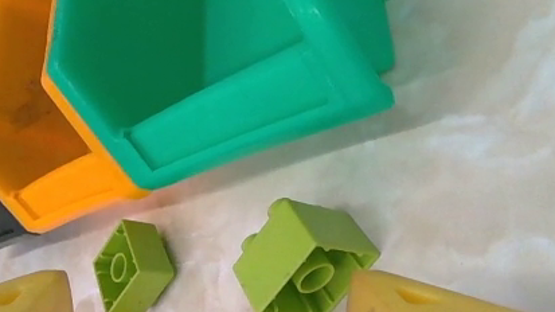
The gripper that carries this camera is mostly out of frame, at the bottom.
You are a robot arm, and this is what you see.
**Relative to the hand, does the small lime brick at (294, 266) fall on the left or right?**
right

**Give me the side offset to the orange bin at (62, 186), measured from the fingertips. Measure in metres. A rough figure will do.**
left 0.07 m

**What's the remaining forward stroke to the orange bin in metres? A rough figure will do.**
0.16 m

**How far ahead of your fingertips is the small lime brick at (294, 266), counting only the way the gripper faces in metres? A rough figure will do.**
0.05 m

**How far are you from the green container at (221, 34)? Measure from the fingertips. Measure in metres. A rough figure will do.**
0.18 m

